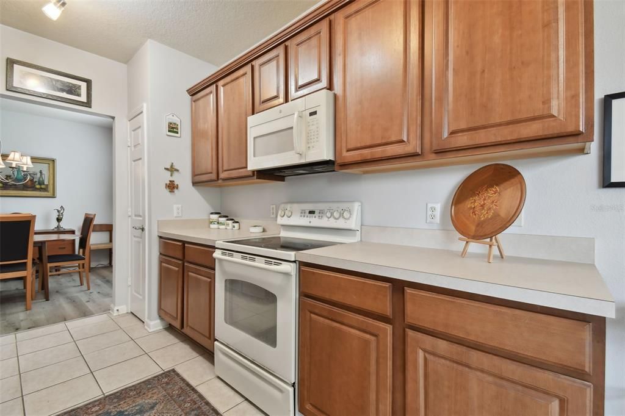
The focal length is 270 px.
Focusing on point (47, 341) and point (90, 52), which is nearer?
point (47, 341)

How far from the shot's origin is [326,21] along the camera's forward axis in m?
1.63

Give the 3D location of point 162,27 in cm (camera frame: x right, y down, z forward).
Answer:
(-127, -154, 233)

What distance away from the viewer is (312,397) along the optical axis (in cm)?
131

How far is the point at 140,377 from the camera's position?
180 centimetres

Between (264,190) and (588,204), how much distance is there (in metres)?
2.11

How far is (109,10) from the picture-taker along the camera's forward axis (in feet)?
6.95

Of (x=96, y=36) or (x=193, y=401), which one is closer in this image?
(x=193, y=401)

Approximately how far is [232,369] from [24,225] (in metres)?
2.96

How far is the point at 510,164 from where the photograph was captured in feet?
4.25

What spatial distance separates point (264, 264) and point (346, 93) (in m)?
1.05

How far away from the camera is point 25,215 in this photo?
284 cm

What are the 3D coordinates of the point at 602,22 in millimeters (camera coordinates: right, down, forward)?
(1162, -744, 1099)

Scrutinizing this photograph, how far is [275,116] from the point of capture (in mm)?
1830

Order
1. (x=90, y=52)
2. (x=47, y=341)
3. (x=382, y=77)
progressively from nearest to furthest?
(x=382, y=77) → (x=47, y=341) → (x=90, y=52)

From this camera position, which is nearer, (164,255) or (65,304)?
(164,255)

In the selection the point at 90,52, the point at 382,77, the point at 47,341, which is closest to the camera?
the point at 382,77

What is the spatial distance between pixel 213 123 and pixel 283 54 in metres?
1.01

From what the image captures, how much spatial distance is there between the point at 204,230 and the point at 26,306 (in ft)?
7.43

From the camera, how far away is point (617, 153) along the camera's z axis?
1.06 metres

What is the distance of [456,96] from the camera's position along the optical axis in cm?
118

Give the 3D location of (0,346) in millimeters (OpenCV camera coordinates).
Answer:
(-2503, 1113, 2199)

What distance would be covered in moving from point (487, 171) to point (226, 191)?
2.44 meters
